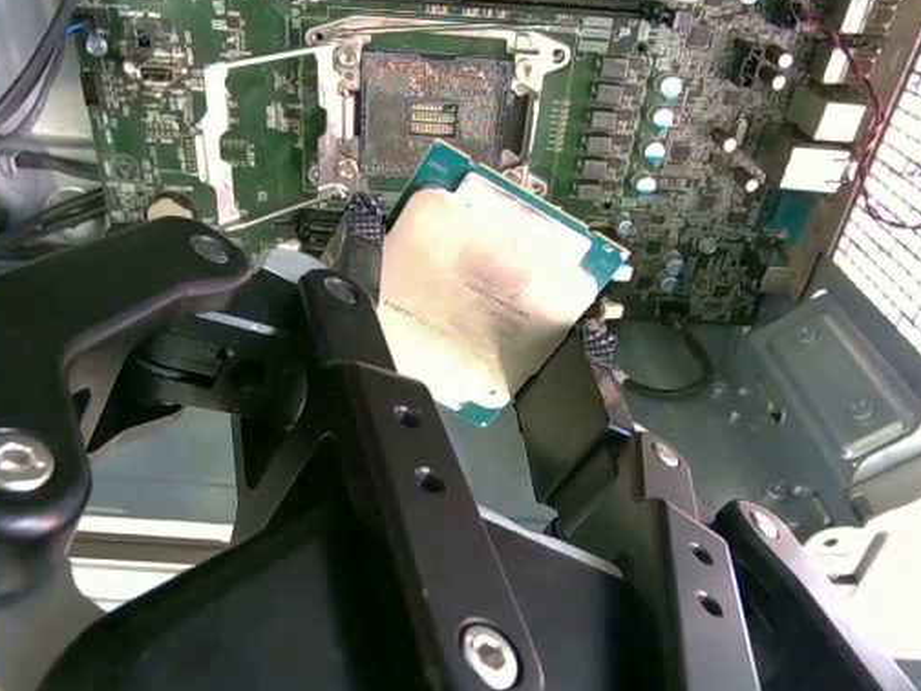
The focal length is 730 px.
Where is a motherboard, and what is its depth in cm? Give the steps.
Pixel: (631, 63)
Opposite edges: (92, 119), (863, 119)
Size in pixels = 863 - 92 = 771 px
Physical size: about 30.2 cm
Distance = focal length * physical size / size in pixels = 730 * 30.2 / 771 = 28.6 cm
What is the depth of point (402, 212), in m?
0.143
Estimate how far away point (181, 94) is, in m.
0.294
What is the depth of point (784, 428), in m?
0.267
